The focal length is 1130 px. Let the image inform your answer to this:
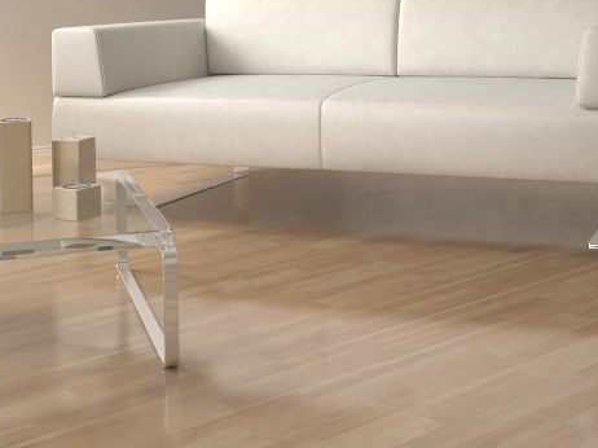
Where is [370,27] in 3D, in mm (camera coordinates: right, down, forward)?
(231, -628, 3632)

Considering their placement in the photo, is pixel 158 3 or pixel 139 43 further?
pixel 158 3

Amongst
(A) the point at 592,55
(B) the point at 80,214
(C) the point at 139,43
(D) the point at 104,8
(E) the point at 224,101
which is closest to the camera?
(B) the point at 80,214

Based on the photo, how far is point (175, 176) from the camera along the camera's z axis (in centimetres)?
424

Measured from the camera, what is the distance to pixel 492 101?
2.92 m

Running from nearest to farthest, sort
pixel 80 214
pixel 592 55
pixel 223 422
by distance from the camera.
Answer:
pixel 223 422
pixel 80 214
pixel 592 55

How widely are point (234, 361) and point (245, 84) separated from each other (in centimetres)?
135

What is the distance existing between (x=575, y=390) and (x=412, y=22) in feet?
5.99

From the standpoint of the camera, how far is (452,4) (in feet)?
11.6

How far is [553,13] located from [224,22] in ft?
3.73

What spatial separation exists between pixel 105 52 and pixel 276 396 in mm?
1651

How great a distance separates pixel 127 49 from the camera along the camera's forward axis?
3466 millimetres

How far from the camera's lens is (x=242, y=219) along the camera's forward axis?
3.46 meters

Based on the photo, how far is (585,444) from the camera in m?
1.78

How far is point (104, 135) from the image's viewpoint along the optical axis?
339cm

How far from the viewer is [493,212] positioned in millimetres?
3443

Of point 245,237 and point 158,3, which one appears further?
point 158,3

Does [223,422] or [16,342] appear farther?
[16,342]

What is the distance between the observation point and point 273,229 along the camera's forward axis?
331cm

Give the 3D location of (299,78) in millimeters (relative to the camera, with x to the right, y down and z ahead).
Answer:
(0, -452, 3547)

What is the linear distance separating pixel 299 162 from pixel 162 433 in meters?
1.36

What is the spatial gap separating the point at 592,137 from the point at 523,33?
0.73m

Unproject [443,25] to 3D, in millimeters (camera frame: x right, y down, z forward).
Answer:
(455, -619, 3528)
